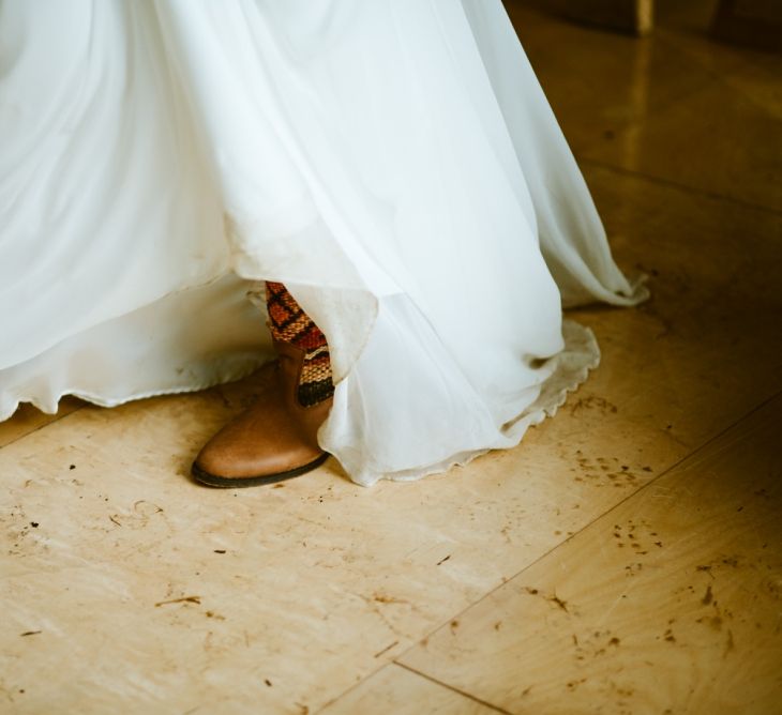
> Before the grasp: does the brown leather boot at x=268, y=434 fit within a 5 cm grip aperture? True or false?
False
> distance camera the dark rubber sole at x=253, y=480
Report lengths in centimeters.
186.4 cm
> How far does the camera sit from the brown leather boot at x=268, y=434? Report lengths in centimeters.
189.5 cm
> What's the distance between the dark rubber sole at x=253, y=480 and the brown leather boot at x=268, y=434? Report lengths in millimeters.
56 mm
